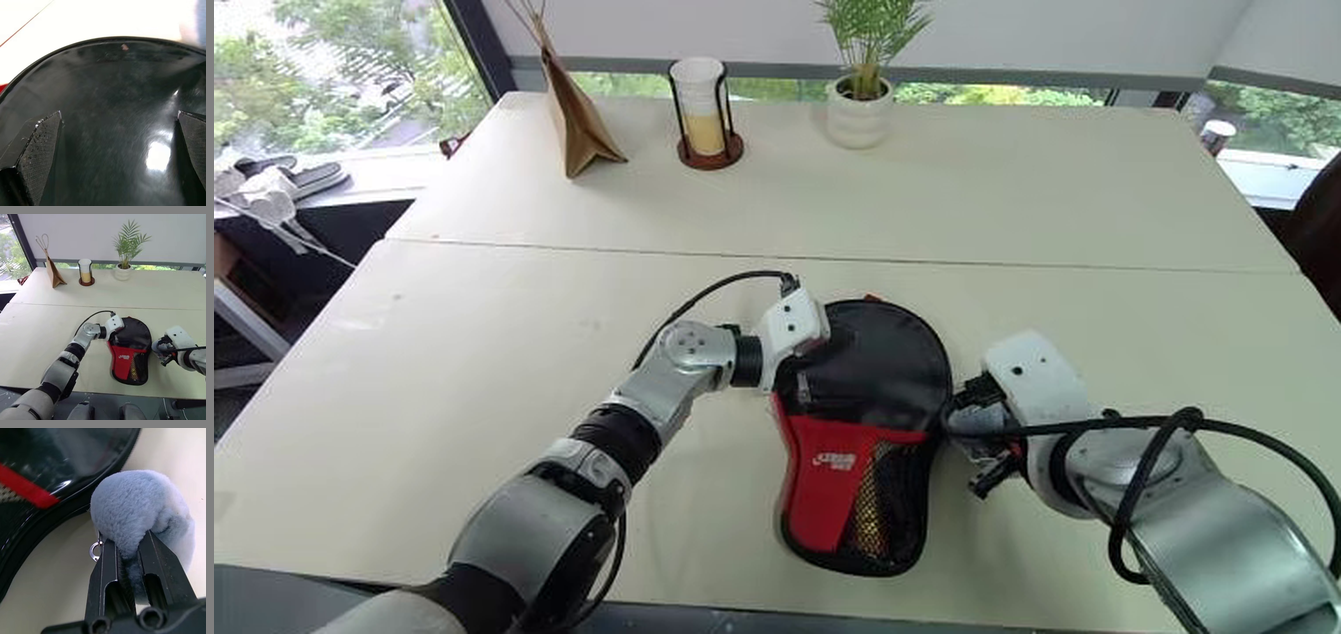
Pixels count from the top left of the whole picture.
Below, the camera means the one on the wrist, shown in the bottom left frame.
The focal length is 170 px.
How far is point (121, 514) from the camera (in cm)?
7.9
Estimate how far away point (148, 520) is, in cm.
7.9
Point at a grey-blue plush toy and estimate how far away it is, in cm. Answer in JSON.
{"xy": [141, 513], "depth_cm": 7.7}
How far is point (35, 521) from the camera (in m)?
0.118
